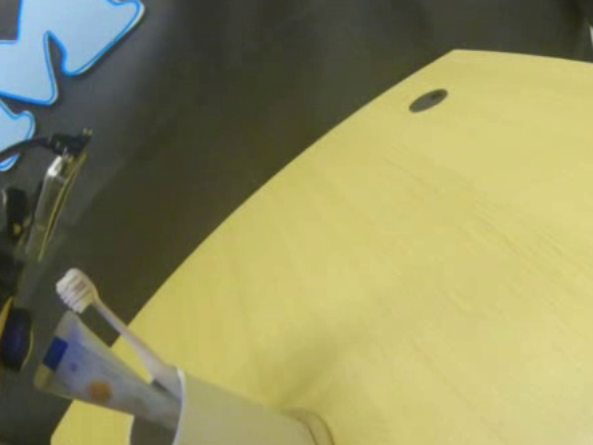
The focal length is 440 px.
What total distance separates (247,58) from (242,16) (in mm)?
77

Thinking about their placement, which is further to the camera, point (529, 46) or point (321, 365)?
point (529, 46)

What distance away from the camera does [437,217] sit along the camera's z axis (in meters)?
0.346

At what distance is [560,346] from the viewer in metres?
0.190

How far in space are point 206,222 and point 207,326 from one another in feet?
0.848

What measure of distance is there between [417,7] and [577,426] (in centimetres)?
70.2

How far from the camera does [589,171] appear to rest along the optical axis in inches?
10.43

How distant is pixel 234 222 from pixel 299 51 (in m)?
0.310

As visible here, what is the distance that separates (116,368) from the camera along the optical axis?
200mm

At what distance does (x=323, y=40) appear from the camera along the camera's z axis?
62.5 cm

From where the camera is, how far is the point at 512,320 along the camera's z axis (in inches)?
8.86

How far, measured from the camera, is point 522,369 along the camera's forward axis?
0.197 meters

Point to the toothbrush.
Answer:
[82,290]

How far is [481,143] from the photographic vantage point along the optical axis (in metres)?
0.384

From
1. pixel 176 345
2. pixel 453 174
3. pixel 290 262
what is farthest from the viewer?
pixel 176 345

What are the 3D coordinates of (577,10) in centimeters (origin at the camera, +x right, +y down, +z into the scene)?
(42.3, -46.2, 55.8)

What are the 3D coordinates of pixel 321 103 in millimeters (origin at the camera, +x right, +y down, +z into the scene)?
(26, -215, 674)

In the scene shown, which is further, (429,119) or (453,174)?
(429,119)
